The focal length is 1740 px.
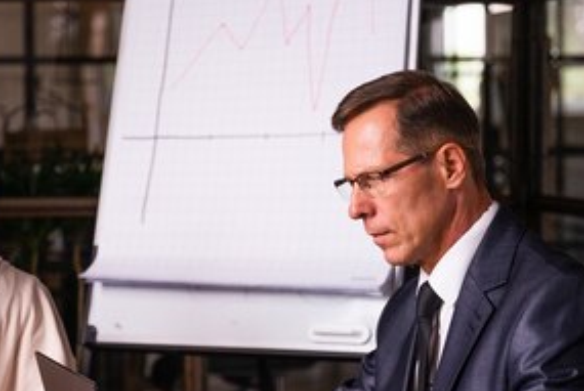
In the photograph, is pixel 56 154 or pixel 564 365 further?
pixel 56 154

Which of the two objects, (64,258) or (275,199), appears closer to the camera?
(275,199)

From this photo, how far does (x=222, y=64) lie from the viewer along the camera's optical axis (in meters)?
3.62

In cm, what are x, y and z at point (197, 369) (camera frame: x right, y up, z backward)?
(-23, -43, -430)

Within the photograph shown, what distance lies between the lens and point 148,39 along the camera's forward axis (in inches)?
147

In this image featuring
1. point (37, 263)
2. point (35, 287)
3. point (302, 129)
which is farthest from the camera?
point (37, 263)

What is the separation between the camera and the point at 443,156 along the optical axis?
91.0 inches

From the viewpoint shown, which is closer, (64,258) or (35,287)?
(35,287)

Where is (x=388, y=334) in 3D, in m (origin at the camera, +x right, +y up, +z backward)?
(0.14, -0.20, -2.49)

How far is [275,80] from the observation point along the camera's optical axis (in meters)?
3.56

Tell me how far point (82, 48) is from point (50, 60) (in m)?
0.09

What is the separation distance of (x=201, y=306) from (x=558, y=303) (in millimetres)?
1428

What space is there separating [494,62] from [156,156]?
111 centimetres

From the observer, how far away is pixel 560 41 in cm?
421

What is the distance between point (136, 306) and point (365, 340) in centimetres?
52

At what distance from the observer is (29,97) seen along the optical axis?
4.26 metres

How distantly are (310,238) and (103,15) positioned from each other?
3.54ft

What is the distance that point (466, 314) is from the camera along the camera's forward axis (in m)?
2.28

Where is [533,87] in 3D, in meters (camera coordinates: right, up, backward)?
(0.60, 0.27, -4.36)

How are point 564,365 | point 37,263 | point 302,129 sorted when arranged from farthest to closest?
point 37,263 → point 302,129 → point 564,365

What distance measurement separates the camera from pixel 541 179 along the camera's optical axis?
4314 mm

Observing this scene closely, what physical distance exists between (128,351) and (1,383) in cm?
68

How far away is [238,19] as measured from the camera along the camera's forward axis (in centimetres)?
362
